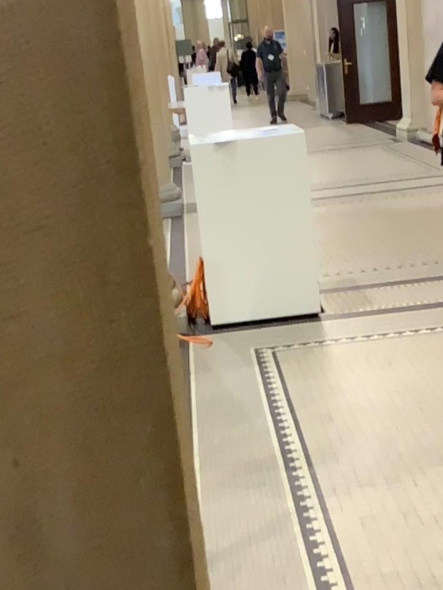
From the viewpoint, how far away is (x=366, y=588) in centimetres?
271

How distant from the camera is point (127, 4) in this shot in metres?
0.80

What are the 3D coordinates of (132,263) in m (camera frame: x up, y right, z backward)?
(0.03, -0.07, -0.80)

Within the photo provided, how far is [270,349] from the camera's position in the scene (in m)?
4.93

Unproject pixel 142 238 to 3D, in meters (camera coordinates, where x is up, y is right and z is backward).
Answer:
(0.04, -0.06, -0.80)

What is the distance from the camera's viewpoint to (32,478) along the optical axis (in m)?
0.85

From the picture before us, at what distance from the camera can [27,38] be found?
2.52 feet

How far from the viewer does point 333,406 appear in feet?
13.5

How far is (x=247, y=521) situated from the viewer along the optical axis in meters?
3.19

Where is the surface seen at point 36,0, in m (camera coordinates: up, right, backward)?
(0.22, -0.14, -0.76)

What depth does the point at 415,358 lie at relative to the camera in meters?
4.56

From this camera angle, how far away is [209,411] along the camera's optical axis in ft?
13.7
